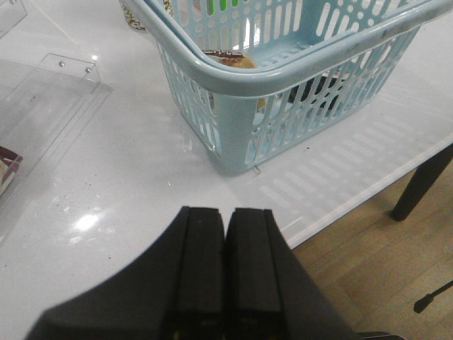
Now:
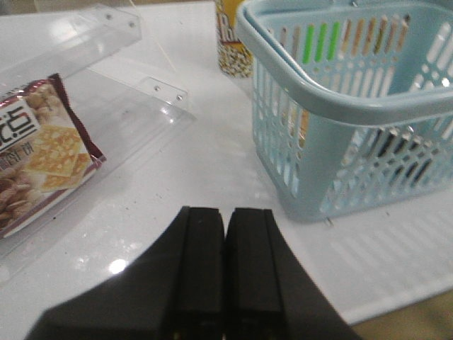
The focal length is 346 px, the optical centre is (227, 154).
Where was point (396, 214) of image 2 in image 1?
[315, 147]
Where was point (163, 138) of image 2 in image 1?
[80, 119]
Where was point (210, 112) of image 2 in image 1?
[125, 79]
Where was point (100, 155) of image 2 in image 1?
[14, 156]
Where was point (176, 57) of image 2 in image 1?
[75, 19]
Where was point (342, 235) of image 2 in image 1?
[271, 179]
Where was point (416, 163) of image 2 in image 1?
[324, 100]
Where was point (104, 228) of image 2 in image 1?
[40, 230]
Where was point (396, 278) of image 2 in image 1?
[320, 207]
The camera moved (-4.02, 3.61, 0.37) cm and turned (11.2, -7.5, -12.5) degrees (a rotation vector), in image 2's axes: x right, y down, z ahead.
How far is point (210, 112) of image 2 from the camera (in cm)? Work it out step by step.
Same point in image 1: (125, 79)
Lens distortion: small
Without the rotation = (125, 79) rotated by (-11.2, 7.5, 12.5) degrees = (185, 134)
Disparity in x = 185 - 210 = -25 px
Pixels from centre = 185 - 227 = -42 px
Depth = (focal length * move right - pixels from centre * move ahead) / disparity = (346 * (-4.02) - (-42) * 0.37) / (-25) = (-1390.92 - (-15.54)) / (-25) = -1375.38 / (-25) = 55.0 cm
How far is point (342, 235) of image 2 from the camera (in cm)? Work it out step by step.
Same point in image 1: (271, 179)
Lens distortion: small
Without the rotation = (271, 179) rotated by (-11.2, 7.5, 12.5) degrees = (306, 265)
Disparity in x = 306 - 342 = -36 px
Pixels from centre = 306 - 227 = 79 px
Depth = (focal length * move right - pixels from centre * move ahead) / disparity = (346 * (-4.02) - 79 * 0.37) / (-36) = (-1390.92 - 29.23) / (-36) = -1420.15 / (-36) = 39.4 cm
